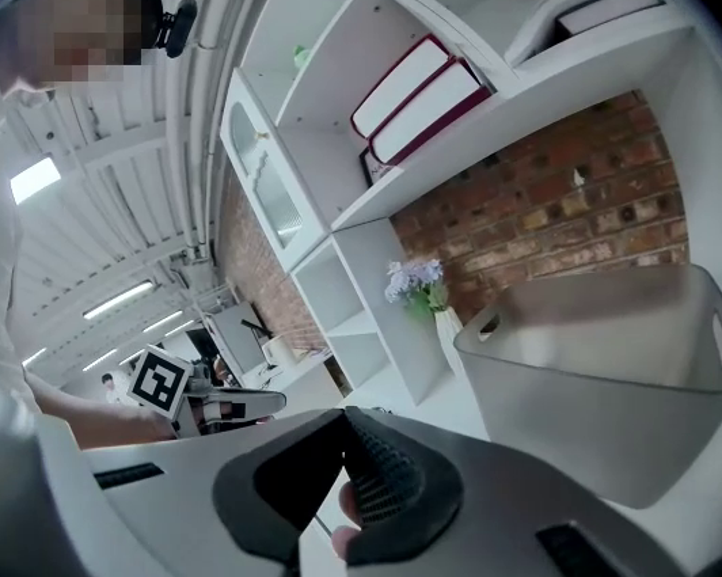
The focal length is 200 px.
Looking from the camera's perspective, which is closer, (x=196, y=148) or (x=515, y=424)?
(x=515, y=424)

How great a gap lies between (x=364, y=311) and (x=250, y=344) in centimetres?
210.6

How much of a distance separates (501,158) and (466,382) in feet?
1.88

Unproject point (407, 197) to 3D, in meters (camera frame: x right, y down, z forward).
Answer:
(0.116, -0.224, 0.487)

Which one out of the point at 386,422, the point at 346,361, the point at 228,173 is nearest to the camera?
the point at 386,422

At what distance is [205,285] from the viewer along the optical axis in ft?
12.09

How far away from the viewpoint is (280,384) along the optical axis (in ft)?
3.88

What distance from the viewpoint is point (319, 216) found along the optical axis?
1.476 ft

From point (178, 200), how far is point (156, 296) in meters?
3.27

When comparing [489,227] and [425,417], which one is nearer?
[425,417]

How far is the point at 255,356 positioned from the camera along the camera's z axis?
224.1 cm

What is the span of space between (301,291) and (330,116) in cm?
54.4

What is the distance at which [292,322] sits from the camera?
5.661 feet

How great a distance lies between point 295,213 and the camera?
0.52 meters

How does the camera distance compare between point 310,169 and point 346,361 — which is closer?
point 310,169

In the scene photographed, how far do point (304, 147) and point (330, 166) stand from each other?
84mm

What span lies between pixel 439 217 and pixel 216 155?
1.79 m

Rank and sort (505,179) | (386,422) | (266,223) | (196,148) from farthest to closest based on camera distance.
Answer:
(196,148) → (266,223) → (505,179) → (386,422)

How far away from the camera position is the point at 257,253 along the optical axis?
5.474 ft

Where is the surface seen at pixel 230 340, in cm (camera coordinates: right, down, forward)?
(-155.1, 59.5, 210.8)

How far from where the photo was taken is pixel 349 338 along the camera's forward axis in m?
0.74

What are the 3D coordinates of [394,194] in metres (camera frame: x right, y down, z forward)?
(0.069, -0.191, 0.405)

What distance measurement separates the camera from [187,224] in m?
1.79
